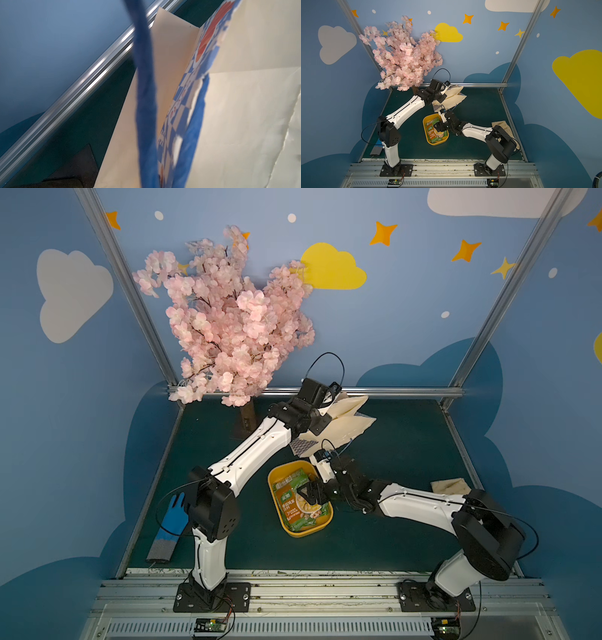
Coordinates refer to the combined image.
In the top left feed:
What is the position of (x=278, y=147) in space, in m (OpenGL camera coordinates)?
(0.140, -0.054, -0.162)

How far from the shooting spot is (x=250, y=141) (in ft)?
0.55

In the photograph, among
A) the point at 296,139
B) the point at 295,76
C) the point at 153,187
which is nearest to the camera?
the point at 153,187

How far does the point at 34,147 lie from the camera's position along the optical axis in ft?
1.48

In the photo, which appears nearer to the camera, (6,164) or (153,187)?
(153,187)

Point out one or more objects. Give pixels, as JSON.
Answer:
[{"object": "blue handle", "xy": [144, 82]}]

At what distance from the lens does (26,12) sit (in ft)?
0.91

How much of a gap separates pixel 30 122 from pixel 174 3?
46.2cm

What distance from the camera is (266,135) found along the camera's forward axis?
0.536ft

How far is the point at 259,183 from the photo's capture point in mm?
168

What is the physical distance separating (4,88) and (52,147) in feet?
0.62

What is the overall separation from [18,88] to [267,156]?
45.3 cm

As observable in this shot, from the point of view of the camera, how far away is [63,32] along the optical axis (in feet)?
1.08

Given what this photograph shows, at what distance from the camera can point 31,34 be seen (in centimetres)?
30.4

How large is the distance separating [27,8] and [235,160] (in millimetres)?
369

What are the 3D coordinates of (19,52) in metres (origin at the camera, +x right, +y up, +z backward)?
(-0.237, 0.073, -0.314)

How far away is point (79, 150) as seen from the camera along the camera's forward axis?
0.43m

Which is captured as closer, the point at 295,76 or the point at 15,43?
the point at 295,76
